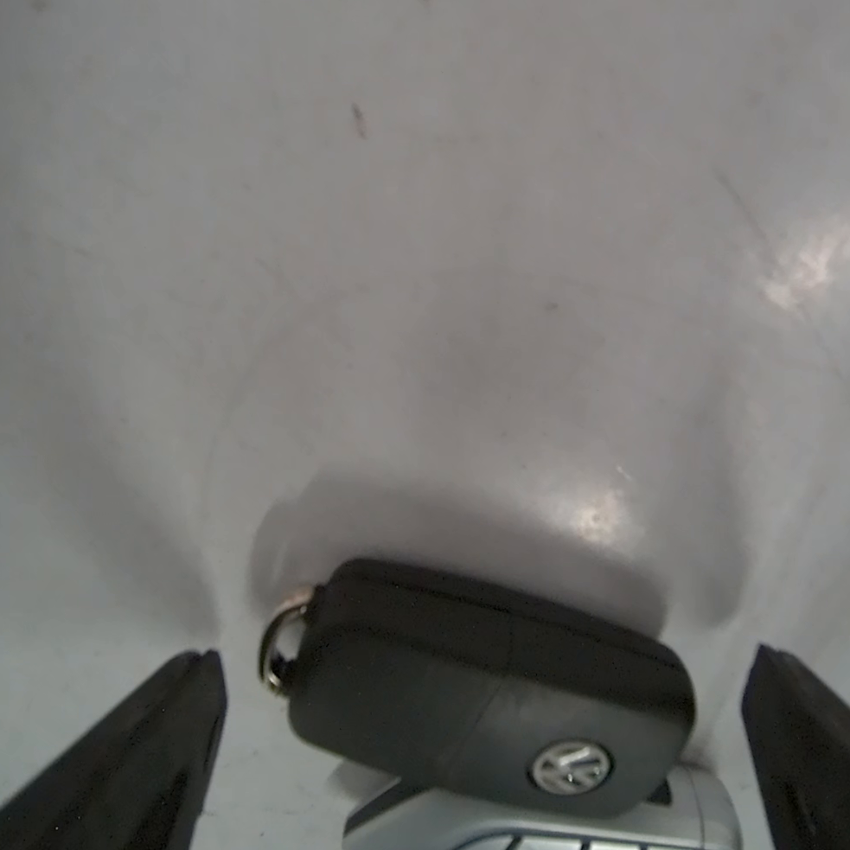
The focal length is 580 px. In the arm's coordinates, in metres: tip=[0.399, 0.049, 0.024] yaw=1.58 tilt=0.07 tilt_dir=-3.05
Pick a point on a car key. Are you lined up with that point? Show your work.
Car key: pixel (447, 678)
Spot straight below the gripper: (493, 682)
Offset right in the picture: about -0.007 m
Offset up in the picture: about 0.007 m
Picture right, in the arm's axes = (cos(yaw), sin(yaw)) = (cos(1.58), sin(1.58)) = (-0.009, 1.000)
Picture up, in the arm's axes = (-sin(yaw), cos(yaw)) = (-1.000, -0.009)
Move = offset right * picture right + offset up * picture up = -0.007 * (-0.009, 1.000) + 0.007 * (-1.000, -0.009) = (-0.007, -0.007) m
New position = tip + move = (0.399, 0.049) + (-0.007, -0.007) = (0.392, 0.042) m
Distance to move = sqrt((-0.007)^2 + (-0.007)^2) = 0.010 m
Lined up (within 0.02 m)? 0.010 < 0.02, so yes
